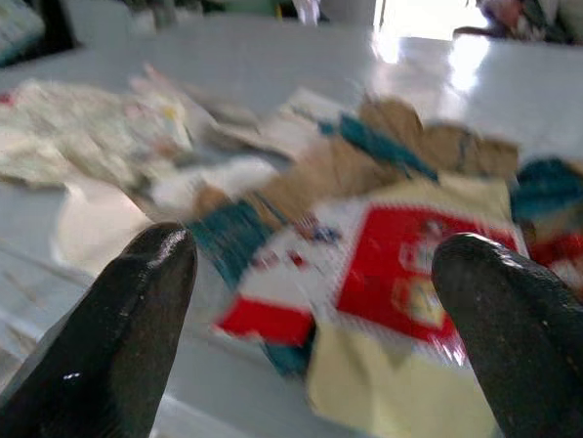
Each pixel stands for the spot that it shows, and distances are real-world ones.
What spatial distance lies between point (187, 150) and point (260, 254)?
0.160 m

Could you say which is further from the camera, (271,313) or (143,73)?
(143,73)

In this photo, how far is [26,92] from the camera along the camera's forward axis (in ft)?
1.130

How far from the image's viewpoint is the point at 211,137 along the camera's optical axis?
1.125 ft

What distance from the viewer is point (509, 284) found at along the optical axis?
7.5cm

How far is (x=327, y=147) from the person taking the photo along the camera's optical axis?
267 mm

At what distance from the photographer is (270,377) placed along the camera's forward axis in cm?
18.2

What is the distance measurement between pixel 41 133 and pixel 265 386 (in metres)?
0.260

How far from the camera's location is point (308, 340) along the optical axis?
16.6 centimetres

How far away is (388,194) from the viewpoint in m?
0.236

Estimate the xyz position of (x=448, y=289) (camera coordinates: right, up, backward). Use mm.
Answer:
(38, -17, -97)

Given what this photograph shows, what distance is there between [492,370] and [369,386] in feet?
0.276

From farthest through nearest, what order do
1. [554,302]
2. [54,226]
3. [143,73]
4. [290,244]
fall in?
1. [143,73]
2. [54,226]
3. [290,244]
4. [554,302]

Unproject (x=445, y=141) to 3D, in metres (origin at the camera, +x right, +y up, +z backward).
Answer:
(0.111, 0.056, -0.285)

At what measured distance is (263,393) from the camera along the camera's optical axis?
176 millimetres

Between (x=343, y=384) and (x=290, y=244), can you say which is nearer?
(x=343, y=384)

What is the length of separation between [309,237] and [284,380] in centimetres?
7.2

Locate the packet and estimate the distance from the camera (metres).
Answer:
[384,272], 0.182 metres
